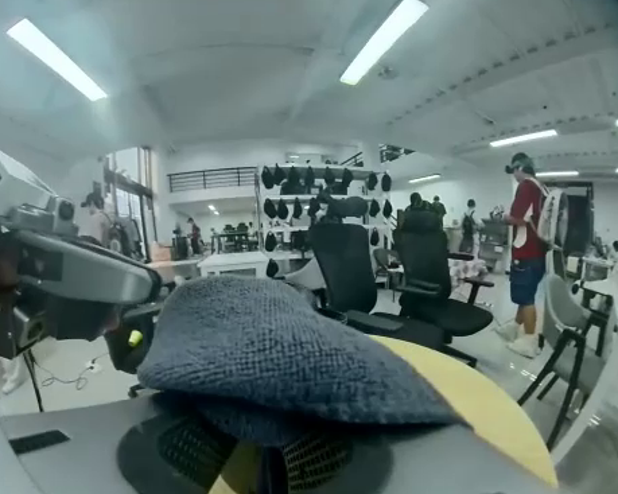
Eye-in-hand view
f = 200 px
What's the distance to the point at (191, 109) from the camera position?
approx. 2.45 m
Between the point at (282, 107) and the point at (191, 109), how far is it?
approx. 1.35 m
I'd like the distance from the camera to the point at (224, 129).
approx. 3.19 m
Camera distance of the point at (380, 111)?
approx. 3.32 m
